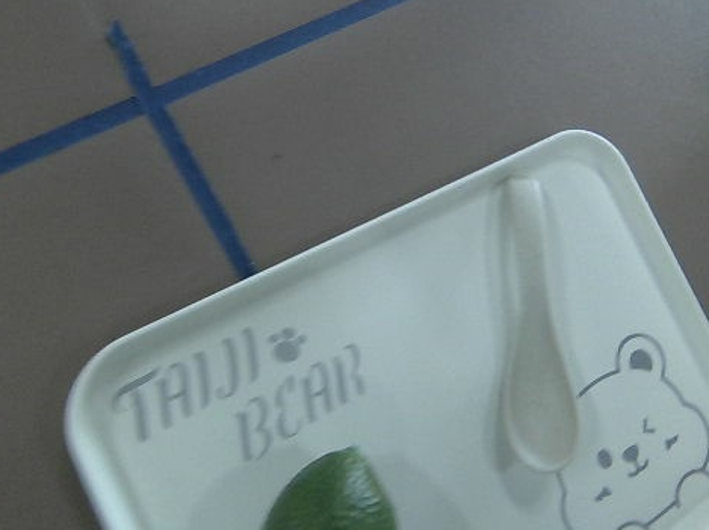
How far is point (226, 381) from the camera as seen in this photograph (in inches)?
12.44

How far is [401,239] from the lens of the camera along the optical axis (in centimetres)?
35.6

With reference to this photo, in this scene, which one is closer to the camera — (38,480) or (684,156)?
(38,480)

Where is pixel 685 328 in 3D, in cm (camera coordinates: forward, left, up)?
(39.9, -19.0, -3.6)

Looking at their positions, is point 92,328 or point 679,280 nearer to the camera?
point 92,328

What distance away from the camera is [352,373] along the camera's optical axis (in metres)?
0.335

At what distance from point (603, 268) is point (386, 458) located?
0.538 ft

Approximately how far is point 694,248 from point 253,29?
28.2 cm

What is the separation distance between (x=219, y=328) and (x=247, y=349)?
0.051ft

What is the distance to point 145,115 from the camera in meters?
0.330

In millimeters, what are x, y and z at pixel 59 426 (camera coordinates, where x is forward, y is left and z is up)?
(295, 122, -67)

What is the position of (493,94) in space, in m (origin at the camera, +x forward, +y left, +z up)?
(0.391, -0.078, 0.096)

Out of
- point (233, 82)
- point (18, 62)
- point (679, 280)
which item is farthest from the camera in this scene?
point (679, 280)

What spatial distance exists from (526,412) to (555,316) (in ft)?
0.179

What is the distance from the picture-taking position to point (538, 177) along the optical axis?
387 millimetres

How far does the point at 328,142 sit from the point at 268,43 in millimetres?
59

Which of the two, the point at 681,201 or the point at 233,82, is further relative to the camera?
the point at 681,201

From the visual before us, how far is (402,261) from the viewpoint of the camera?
0.354 meters

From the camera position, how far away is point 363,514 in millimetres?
278

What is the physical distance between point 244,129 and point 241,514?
0.178 metres

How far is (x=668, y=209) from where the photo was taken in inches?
16.30

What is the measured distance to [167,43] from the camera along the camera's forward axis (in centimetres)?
34.0

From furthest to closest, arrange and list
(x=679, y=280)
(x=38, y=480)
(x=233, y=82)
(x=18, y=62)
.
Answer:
1. (x=679, y=280)
2. (x=233, y=82)
3. (x=18, y=62)
4. (x=38, y=480)
